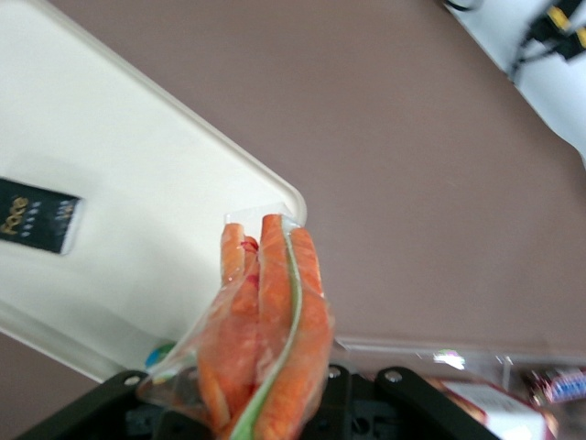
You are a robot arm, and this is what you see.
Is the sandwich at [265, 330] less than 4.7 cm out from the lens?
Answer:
No
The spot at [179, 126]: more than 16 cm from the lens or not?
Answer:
Yes
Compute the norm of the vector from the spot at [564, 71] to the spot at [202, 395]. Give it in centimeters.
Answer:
66.7 cm
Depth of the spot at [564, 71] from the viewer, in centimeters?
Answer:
52.8 cm
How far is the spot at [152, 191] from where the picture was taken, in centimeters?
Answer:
36.4 cm
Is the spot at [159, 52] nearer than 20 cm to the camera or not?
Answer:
No
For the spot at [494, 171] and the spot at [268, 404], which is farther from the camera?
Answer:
The spot at [494, 171]
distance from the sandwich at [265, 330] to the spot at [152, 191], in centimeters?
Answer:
29.5 cm
